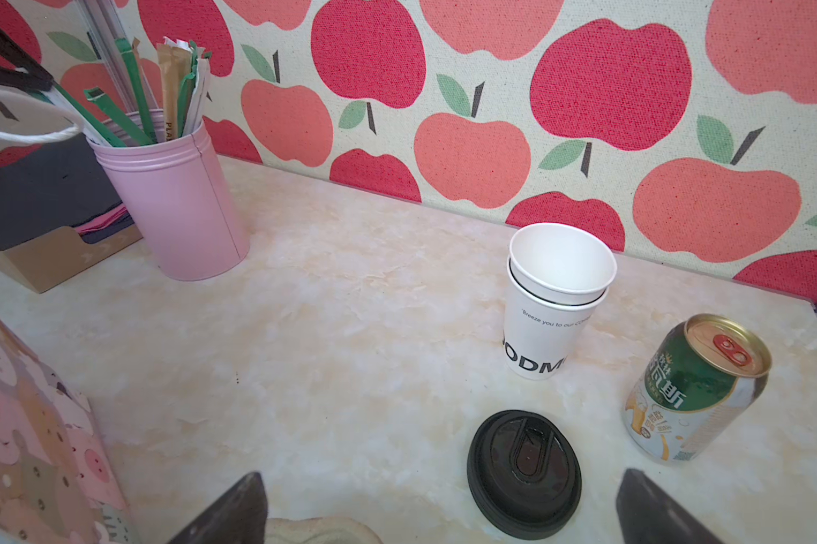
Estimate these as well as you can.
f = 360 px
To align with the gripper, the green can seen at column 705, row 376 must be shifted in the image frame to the left.
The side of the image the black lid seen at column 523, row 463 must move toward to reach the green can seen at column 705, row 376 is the right.
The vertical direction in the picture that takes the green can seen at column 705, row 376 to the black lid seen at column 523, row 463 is down.
